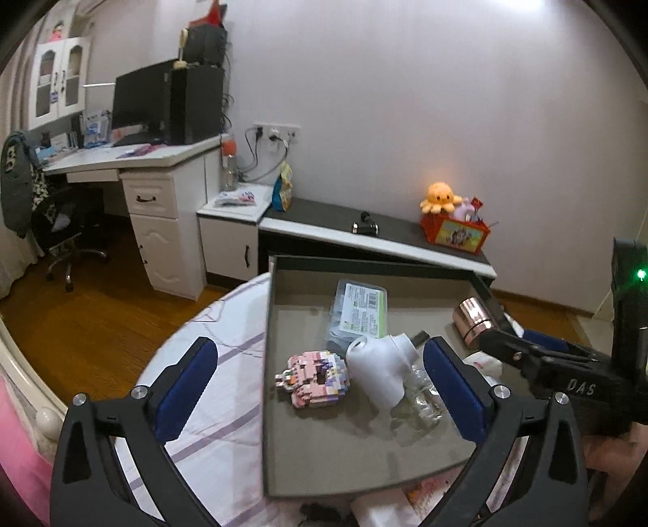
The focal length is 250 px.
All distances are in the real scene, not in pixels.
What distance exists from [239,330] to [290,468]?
0.152 meters

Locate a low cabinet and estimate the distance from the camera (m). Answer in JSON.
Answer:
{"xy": [365, 239], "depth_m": 1.061}

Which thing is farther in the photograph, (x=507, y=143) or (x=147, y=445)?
(x=507, y=143)

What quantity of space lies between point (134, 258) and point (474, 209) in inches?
81.89

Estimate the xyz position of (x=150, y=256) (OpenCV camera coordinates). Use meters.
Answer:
(-0.811, -0.049, 1.010)

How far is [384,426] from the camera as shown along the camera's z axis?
185mm

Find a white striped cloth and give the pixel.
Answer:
[222, 367]

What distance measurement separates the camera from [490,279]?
1.031m

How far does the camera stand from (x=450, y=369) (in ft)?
0.264

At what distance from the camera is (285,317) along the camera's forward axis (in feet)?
0.902

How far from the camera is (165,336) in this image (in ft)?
3.180

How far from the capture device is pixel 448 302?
0.327 metres

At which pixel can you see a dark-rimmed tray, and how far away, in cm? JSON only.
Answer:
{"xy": [267, 324], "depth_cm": 19.8}

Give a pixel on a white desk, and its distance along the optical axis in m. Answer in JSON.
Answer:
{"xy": [121, 162], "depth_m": 0.721}

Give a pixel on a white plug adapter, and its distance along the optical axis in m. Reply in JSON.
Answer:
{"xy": [381, 369], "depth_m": 0.181}

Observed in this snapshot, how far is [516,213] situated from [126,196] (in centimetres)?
208.6

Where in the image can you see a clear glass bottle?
(417, 401)

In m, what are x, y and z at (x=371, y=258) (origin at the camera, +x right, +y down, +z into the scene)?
(0.230, -0.033, 1.058)

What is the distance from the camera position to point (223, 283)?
1.260 meters

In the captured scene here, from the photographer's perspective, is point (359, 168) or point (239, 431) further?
point (359, 168)

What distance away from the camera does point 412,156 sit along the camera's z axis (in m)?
1.114

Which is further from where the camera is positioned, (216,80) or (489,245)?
(489,245)

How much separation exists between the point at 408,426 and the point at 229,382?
6.74 inches
